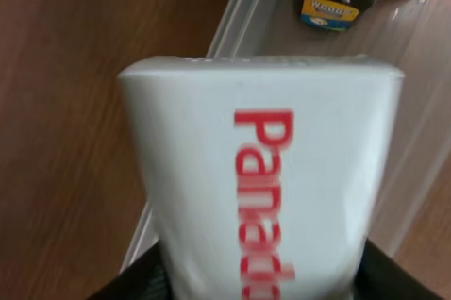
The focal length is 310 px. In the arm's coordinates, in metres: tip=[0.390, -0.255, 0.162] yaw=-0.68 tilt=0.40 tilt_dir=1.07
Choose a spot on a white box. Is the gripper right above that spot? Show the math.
White box: pixel (263, 177)
Spot straight below the gripper: (263, 239)
Offset right in the picture: about 0.004 m
Offset up in the picture: about 0.027 m
Picture right, in the arm's axes = (cos(yaw), sin(yaw)) = (cos(-0.68), sin(-0.68)) = (0.778, -0.629)
Picture up, in the arm's axes = (-sin(yaw), cos(yaw)) = (0.629, 0.778)
Move = offset right * picture right + offset up * picture up = 0.004 * (0.778, -0.629) + 0.027 * (0.629, 0.778) = (0.020, 0.018) m
Goal = tip + move = (0.390, -0.255) + (0.020, 0.018) = (0.410, -0.237) m
Distance to move = sqrt(0.020^2 + 0.018^2) = 0.027 m
Lined up (within 0.02 m)? 0.027 >= 0.02, so no
